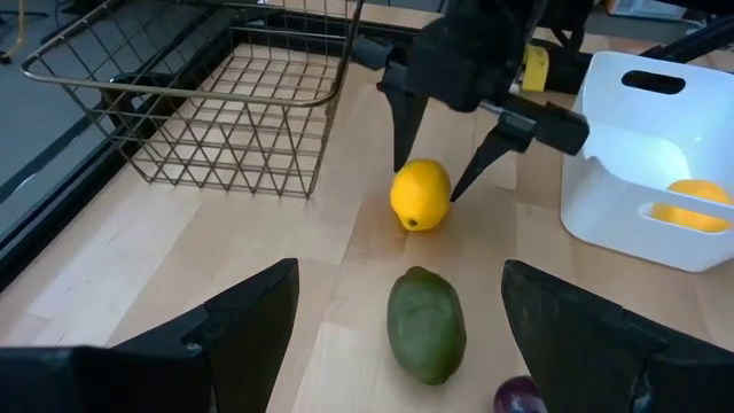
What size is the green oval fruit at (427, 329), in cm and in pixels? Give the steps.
Actual size ~ 7.1 cm
Edge pixels: (427, 270), (427, 383)
Size in pixels = 383 - 270 = 113 px
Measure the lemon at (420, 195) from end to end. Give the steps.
Actual size ~ 5.8 cm
Edge pixels: (420, 160), (420, 230)
Size in pixels = 230 - 160 = 70 px
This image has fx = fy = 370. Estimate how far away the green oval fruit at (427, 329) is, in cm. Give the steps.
Depth = focal length * actual size / size in pixels = 370 * 7.1 / 113 = 23.2 cm
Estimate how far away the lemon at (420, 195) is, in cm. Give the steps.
Depth = focal length * actual size / size in pixels = 370 * 5.8 / 70 = 30.7 cm
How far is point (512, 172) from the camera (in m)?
0.374
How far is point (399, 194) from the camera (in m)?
0.304
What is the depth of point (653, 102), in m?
0.389
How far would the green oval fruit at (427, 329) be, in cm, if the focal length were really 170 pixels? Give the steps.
Depth = focal length * actual size / size in pixels = 170 * 7.1 / 113 = 10.7 cm
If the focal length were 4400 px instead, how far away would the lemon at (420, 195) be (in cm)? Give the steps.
Depth = focal length * actual size / size in pixels = 4400 * 5.8 / 70 = 364.6 cm
